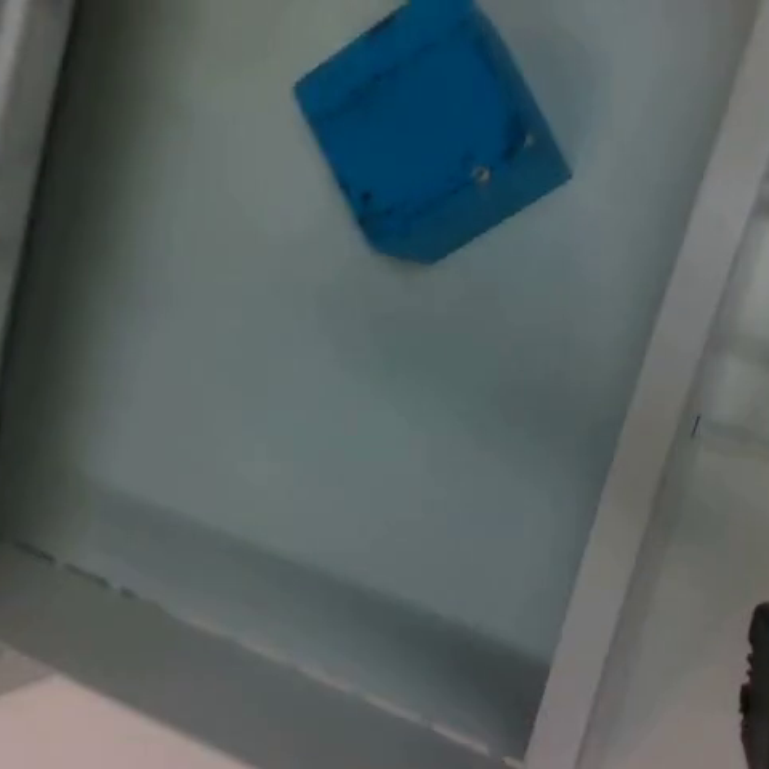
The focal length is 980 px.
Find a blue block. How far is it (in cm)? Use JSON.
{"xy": [426, 120], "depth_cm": 24.9}
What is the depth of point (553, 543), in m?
0.292
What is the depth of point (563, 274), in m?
0.291
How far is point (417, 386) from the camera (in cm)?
31.5
